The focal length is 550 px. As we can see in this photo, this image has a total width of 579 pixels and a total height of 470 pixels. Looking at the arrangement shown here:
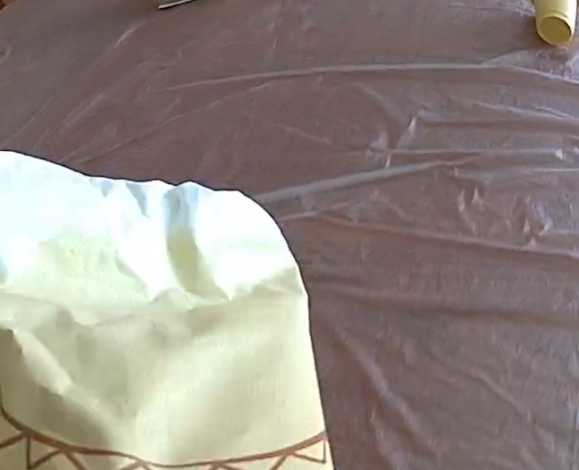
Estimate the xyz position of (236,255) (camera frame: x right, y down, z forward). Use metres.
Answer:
(-0.009, 0.004, 0.098)

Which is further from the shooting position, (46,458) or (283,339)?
(283,339)

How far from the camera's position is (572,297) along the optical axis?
19.4 centimetres

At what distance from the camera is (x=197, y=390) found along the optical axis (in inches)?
3.09

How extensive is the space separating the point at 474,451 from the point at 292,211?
0.12m

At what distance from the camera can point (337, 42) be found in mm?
317

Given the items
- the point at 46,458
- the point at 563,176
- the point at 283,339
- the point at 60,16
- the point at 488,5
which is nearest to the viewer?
the point at 46,458

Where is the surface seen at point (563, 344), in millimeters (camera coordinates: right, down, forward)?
(104, 36, 184)

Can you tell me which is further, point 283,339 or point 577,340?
point 577,340

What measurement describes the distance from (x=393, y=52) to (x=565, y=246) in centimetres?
15.0

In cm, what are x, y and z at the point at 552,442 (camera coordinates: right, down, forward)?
(9.4, 6.4, 16.3)

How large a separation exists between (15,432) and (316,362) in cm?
13.4

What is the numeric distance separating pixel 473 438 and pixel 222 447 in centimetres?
12.3

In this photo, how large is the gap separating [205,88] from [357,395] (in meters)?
0.20

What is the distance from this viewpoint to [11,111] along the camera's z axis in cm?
34.1

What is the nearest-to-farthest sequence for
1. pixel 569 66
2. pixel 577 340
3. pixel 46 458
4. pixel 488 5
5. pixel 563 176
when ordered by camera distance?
pixel 46 458
pixel 577 340
pixel 563 176
pixel 569 66
pixel 488 5

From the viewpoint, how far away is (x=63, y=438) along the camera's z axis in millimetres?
70

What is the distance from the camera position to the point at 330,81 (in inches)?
11.54

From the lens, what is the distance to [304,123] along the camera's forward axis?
27.4 cm

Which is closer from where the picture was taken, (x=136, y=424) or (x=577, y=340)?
(x=136, y=424)

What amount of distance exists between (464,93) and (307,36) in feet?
0.34

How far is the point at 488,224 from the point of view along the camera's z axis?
0.22 meters

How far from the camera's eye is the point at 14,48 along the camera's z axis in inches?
16.09
